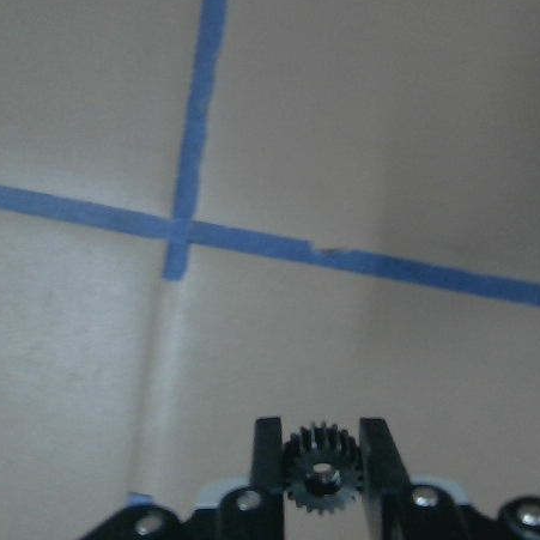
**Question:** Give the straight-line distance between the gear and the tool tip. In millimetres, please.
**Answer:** About 24mm

